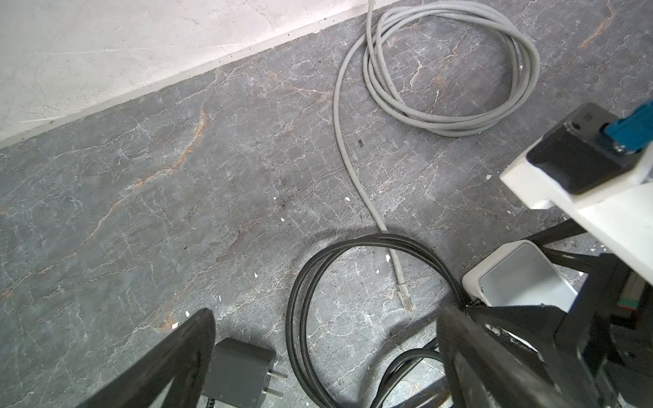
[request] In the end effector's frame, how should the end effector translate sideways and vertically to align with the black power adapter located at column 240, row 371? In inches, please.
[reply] left: 2.7 inches, down: 4.6 inches
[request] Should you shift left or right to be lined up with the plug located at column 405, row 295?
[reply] right
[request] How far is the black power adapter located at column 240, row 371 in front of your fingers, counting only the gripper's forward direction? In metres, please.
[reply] 0.045 metres
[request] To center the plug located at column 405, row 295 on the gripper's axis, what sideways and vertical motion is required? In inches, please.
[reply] right: 3.0 inches, down: 3.4 inches
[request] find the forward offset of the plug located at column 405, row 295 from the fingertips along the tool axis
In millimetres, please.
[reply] 87 millimetres
